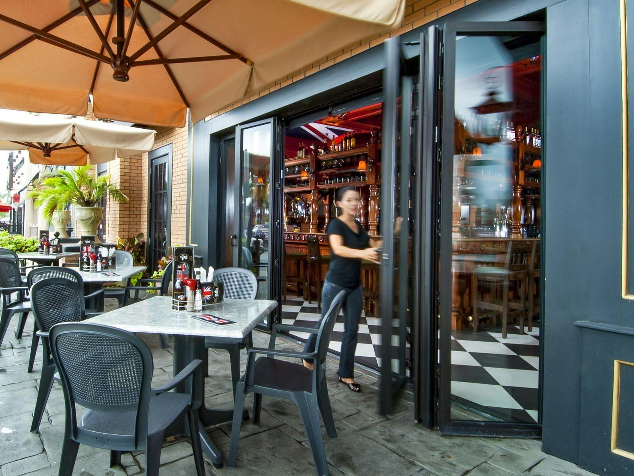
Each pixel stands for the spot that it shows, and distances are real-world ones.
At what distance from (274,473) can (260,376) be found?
50 centimetres

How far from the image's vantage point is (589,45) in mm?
2257

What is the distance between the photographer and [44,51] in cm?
336

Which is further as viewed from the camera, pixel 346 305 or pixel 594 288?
pixel 346 305

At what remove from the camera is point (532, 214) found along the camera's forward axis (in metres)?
4.15

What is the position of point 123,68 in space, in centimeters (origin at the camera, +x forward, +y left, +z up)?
(300, 143, 125)

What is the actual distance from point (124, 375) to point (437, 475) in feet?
5.54

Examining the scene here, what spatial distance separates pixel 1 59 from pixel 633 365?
477 cm

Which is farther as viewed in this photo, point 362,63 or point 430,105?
point 362,63

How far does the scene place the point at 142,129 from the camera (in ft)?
18.2

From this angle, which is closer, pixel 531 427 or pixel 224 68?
pixel 531 427

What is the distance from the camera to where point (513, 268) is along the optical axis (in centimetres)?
391

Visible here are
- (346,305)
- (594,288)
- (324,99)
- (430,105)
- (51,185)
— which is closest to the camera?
(594,288)

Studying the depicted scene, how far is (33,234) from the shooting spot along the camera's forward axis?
2035 centimetres

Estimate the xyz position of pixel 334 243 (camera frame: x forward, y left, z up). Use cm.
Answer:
(324, -14, -4)

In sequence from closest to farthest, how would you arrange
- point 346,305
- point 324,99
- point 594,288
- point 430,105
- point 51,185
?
point 594,288, point 430,105, point 346,305, point 324,99, point 51,185

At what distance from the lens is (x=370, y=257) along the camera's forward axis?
305 centimetres

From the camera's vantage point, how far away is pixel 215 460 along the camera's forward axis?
2.22 meters

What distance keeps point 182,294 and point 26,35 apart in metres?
2.43

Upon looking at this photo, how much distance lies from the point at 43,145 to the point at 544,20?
7.00 m

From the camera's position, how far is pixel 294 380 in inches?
92.3

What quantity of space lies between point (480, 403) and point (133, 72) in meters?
4.08

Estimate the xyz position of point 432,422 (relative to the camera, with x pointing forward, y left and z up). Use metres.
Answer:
(2.71, -0.77, -1.22)
